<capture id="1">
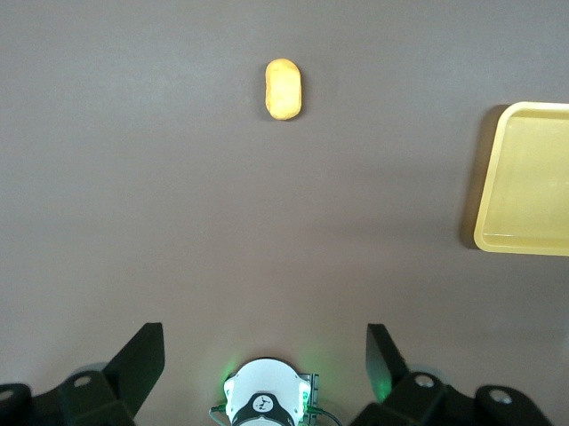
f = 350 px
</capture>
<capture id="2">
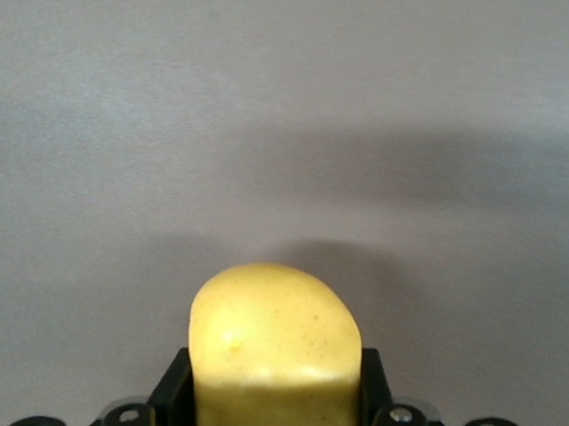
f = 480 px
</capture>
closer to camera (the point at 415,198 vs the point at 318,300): the point at 318,300
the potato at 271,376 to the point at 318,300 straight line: 3 cm
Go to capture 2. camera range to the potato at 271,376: 13 cm
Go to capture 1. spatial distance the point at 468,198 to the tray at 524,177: 10 cm
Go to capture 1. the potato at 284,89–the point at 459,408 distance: 50 cm
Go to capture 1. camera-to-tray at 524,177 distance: 59 cm
